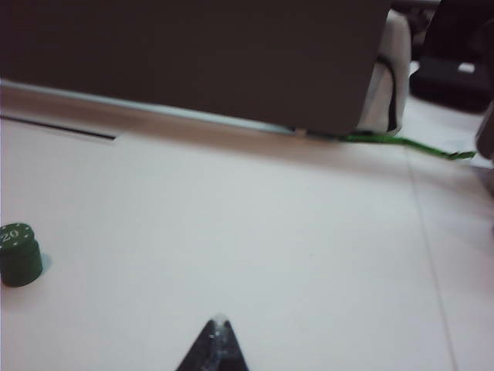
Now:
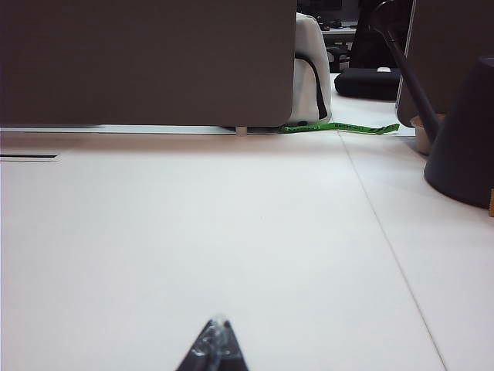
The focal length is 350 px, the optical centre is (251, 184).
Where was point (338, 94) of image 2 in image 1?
[411, 93]
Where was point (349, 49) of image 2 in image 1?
[428, 19]
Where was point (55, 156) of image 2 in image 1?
[114, 138]
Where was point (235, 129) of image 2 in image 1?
[294, 130]
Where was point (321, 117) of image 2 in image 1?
[389, 129]
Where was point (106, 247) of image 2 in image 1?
[156, 264]
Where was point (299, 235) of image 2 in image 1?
[348, 286]
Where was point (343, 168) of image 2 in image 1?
[405, 201]
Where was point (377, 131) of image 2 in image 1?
[449, 155]
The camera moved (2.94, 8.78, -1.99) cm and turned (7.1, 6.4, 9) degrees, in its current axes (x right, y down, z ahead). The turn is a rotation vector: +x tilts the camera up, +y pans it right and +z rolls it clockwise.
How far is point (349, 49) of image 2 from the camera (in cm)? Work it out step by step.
In image 1: (428, 19)
Lens distortion: small
Without the rotation = (428, 19) rotated by (-7.1, -6.4, -9) degrees = (352, 55)
Shift in y = 55 - 49 = 6 px, too small to triangulate
Depth by eye ≈ 343.1 cm
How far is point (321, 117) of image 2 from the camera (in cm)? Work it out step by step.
In image 1: (389, 129)
Lens distortion: small
Without the rotation = (389, 129) rotated by (-7.1, -6.4, -9) degrees = (338, 157)
Shift in y = 157 - 117 = 40 px
Pixels from centre = 157 - 184 = -27 px
Depth = (focal length * move down - pixels from centre * move ahead) / shift = (350 * 8.78 - (-27) * (-1.99)) / 40 = (3073 - 53.73) / 40 = 3019.27 / 40 = 75.5 cm
